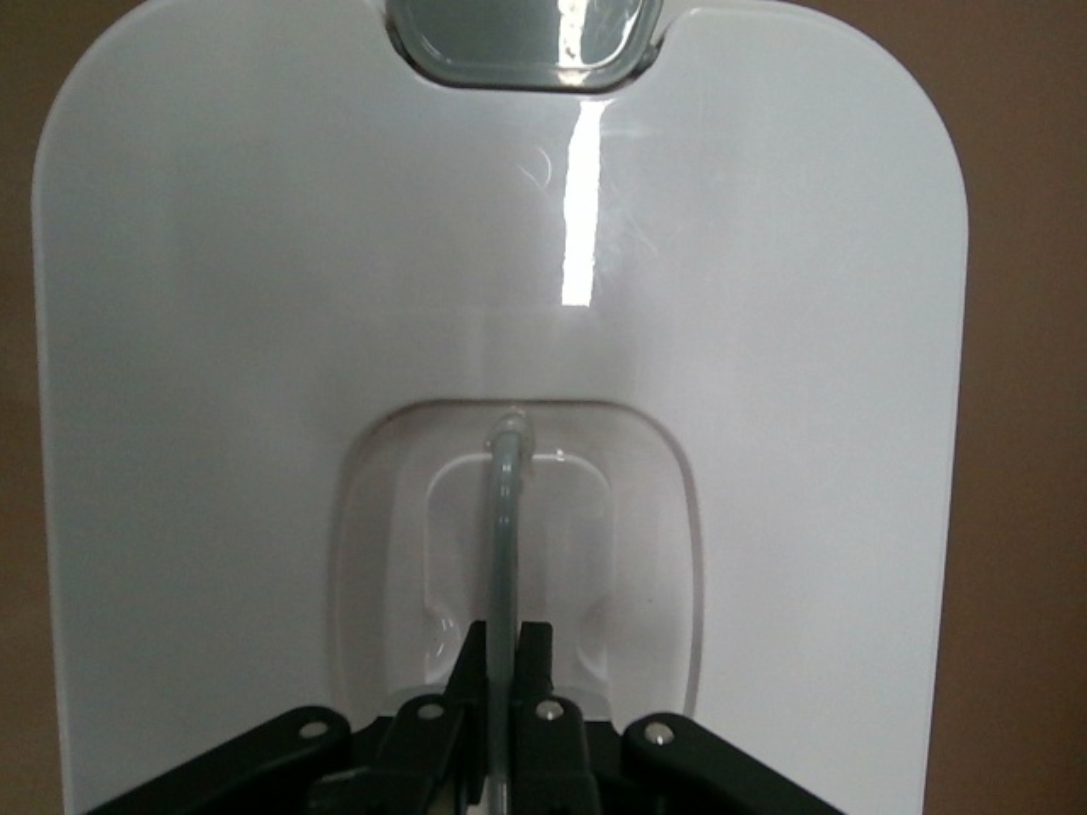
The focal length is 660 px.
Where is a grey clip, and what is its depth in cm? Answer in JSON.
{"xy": [525, 34], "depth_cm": 16.0}
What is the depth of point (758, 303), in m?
0.170
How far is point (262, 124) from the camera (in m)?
0.161
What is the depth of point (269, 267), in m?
0.167
